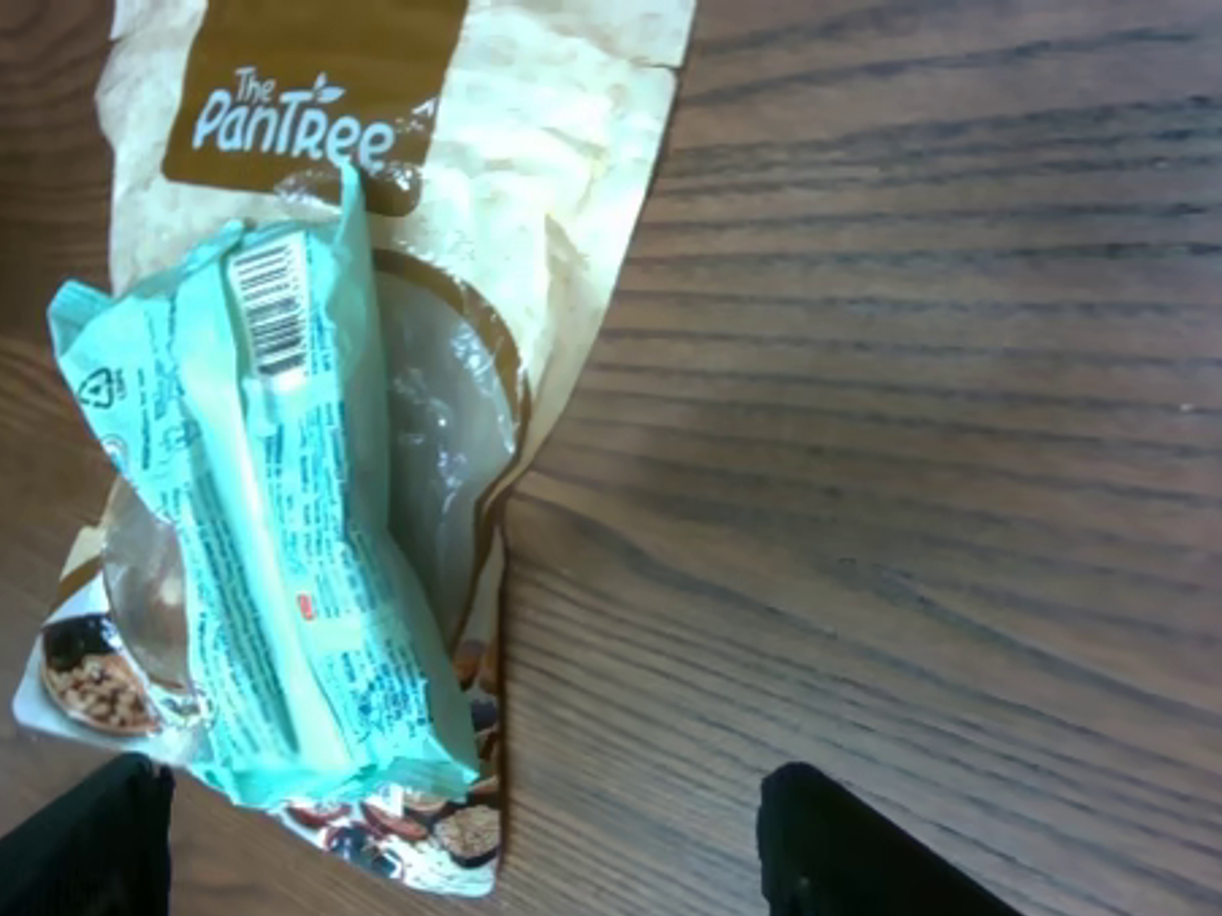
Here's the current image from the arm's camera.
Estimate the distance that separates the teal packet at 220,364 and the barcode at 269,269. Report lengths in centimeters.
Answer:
2.1 cm.
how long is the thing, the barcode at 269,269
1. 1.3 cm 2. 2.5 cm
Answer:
2.
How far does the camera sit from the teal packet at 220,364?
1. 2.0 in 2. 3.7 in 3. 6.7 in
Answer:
3.
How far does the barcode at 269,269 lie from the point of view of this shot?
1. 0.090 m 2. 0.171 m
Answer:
2.
